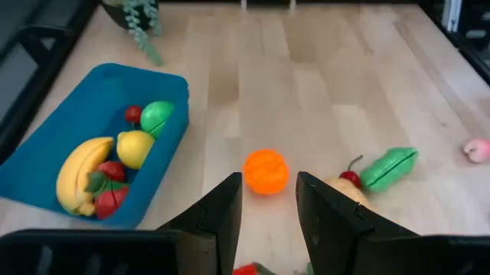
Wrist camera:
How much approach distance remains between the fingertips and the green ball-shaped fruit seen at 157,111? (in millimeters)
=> 194
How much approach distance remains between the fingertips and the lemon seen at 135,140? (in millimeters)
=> 163
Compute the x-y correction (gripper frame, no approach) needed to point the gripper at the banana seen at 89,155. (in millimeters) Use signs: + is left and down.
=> (188, 55)
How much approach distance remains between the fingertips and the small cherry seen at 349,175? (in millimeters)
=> 159
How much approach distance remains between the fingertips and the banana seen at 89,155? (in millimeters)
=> 157
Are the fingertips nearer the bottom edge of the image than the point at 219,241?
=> no
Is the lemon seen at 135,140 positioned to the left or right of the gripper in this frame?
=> left
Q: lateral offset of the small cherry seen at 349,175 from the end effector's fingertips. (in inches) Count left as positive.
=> -4.2
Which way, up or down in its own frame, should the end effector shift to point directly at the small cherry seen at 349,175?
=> down
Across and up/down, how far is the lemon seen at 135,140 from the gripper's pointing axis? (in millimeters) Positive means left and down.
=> (137, 40)
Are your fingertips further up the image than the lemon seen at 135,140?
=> no
